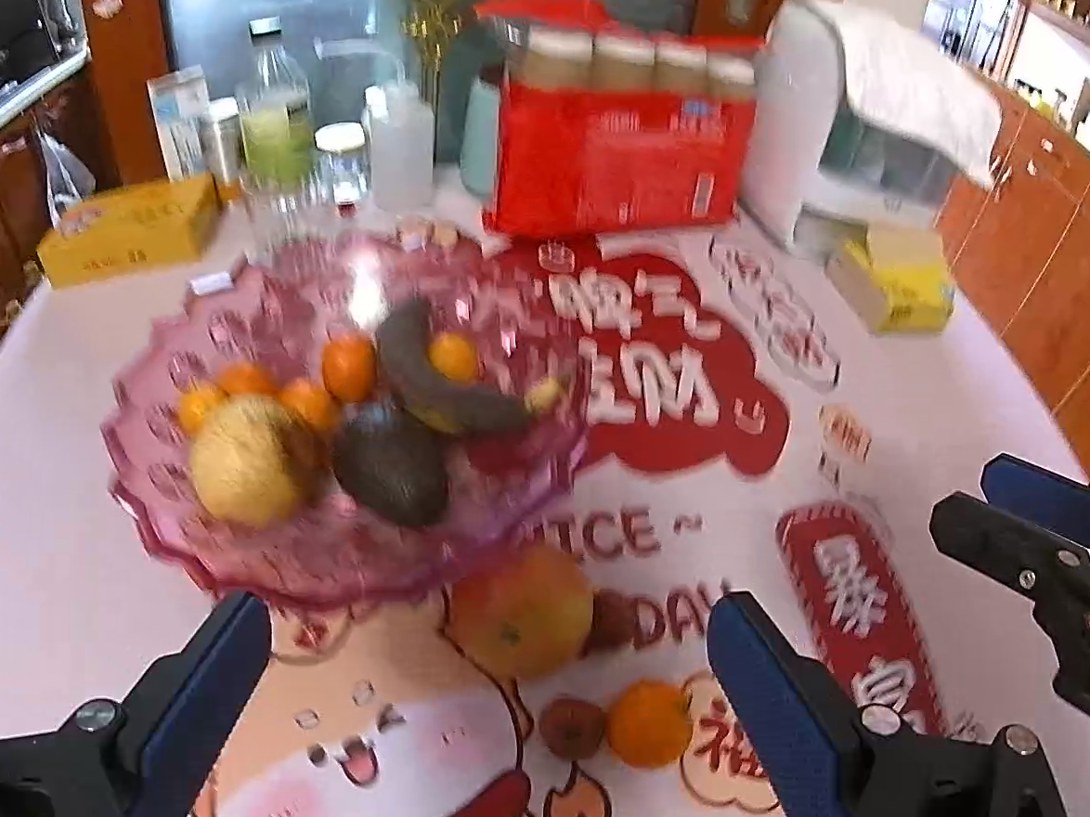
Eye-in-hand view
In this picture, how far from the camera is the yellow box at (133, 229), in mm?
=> 440 mm.
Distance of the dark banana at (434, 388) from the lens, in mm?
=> Maybe 320 mm.
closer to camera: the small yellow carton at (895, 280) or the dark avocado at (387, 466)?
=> That would be the dark avocado.
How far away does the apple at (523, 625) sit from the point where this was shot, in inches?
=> The camera is 9.6 in from the apple at (523, 625).
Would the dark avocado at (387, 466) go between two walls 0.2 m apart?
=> Yes
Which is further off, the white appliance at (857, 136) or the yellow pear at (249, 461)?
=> The white appliance is further away.
